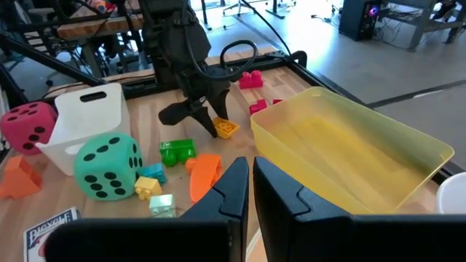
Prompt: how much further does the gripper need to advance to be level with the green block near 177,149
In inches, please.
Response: 11.6 inches

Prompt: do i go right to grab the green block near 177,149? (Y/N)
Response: N

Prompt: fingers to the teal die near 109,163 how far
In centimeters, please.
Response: 30.1 centimeters

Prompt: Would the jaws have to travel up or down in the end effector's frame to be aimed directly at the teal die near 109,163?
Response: down

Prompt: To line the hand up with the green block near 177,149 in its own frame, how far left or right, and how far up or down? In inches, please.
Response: 4.3 inches left and 5.1 inches down

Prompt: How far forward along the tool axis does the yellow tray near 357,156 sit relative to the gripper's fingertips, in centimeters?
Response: 28.4 centimeters

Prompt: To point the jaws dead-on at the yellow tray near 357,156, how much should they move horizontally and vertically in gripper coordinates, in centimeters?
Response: 21.3 centimeters right and 13.7 centimeters down

